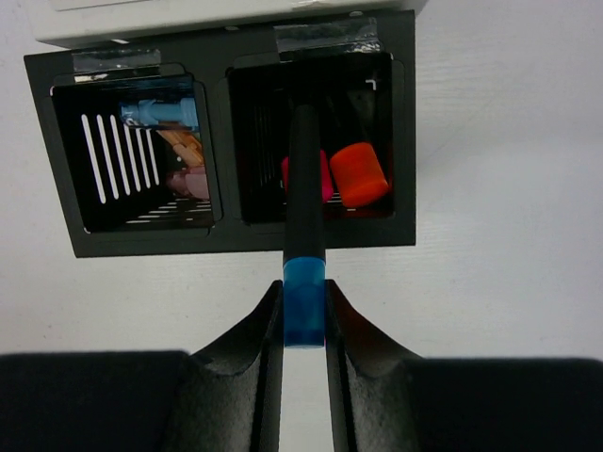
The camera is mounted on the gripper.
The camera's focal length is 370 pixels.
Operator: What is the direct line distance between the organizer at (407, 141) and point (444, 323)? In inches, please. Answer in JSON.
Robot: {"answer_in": 8.8}
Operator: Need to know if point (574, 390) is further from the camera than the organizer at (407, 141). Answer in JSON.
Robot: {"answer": false}
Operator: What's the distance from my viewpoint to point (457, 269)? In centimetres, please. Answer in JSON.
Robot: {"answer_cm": 32.2}
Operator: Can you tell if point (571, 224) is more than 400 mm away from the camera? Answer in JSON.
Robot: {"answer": false}
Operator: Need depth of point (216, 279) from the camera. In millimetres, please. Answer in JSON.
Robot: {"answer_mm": 349}
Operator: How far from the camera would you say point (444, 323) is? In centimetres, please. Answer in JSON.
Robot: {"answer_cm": 33.8}
